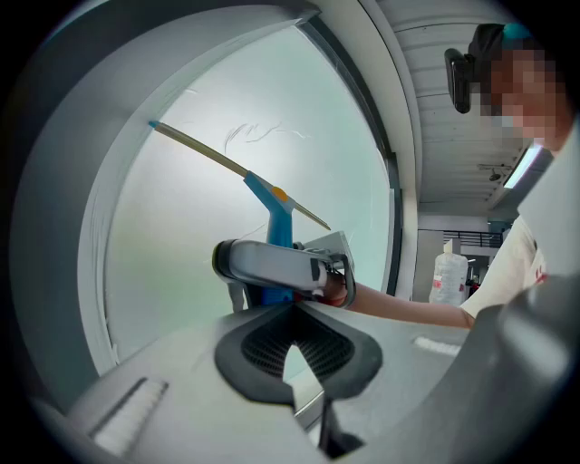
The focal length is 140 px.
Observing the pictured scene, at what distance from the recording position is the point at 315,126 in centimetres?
30.0

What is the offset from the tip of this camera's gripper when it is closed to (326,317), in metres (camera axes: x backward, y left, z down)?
(0.035, -0.014, -0.001)

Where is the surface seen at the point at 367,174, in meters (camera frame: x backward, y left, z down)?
(-0.610, -0.385, -0.294)

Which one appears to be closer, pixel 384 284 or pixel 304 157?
pixel 304 157

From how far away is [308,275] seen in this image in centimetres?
10.4

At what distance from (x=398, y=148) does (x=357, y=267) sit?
1661 millimetres

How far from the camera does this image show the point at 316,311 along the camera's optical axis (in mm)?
83

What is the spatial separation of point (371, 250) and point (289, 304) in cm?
72.8

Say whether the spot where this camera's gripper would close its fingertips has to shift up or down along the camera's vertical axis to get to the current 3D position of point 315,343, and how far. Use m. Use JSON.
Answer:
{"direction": "down", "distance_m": 0.021}

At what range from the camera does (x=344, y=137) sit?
42.6 cm

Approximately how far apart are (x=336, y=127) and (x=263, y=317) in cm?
54.0

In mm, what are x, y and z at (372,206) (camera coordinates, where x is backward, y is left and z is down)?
(-676, -446, -143)

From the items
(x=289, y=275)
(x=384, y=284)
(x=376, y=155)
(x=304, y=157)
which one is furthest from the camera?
(x=384, y=284)

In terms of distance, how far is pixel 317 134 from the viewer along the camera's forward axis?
306mm

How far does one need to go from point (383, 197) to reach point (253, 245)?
3.960 ft

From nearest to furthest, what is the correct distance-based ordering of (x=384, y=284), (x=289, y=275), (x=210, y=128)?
(x=289, y=275)
(x=210, y=128)
(x=384, y=284)

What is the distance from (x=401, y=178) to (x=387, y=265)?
4.880ft

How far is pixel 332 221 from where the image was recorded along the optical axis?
1.159ft

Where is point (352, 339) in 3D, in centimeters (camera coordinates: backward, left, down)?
(-5.3, -3.0, 5.3)

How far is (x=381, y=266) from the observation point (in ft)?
3.328

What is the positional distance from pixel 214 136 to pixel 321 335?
24.8 cm

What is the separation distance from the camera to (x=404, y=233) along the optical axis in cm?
178.4

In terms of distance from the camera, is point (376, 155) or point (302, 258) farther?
point (376, 155)

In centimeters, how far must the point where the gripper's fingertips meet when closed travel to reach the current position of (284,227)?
6.3

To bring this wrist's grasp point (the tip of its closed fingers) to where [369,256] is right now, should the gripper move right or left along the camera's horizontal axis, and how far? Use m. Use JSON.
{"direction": "right", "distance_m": 0.398}

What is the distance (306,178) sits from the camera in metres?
0.278

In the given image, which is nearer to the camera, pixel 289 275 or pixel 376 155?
pixel 289 275
